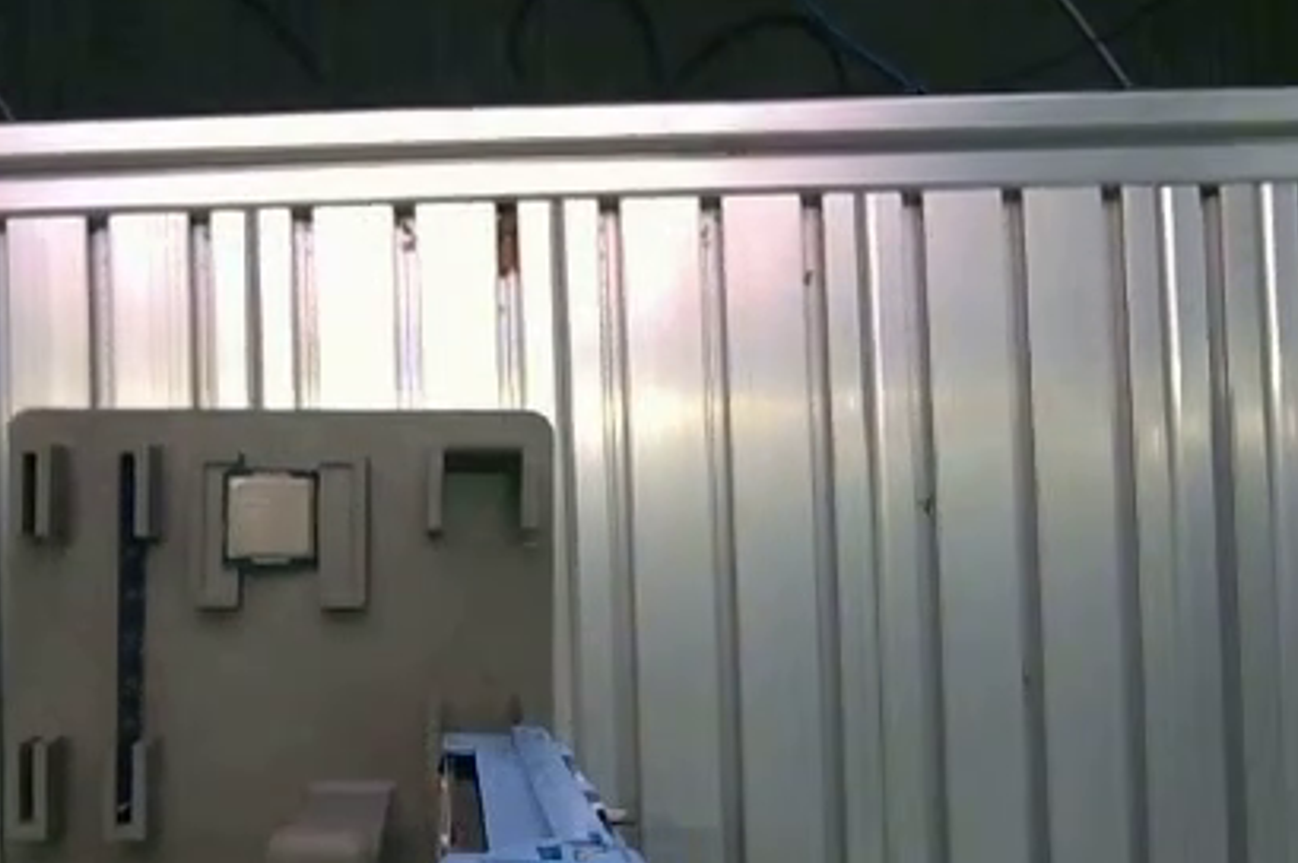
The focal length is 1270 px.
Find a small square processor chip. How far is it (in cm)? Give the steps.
Pixel: (271, 515)
Edge pixels: (269, 471), (269, 566)
Span in the image = 566 - 471 = 95 px
True span ≈ 3.6 cm
Distance = focal length * true span / span in the image = 1270 * 3.6 / 95 = 48.1 cm
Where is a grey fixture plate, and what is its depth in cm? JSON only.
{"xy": [93, 731], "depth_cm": 47.6}
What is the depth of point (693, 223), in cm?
49.4
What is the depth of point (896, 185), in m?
0.493
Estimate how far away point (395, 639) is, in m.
0.478
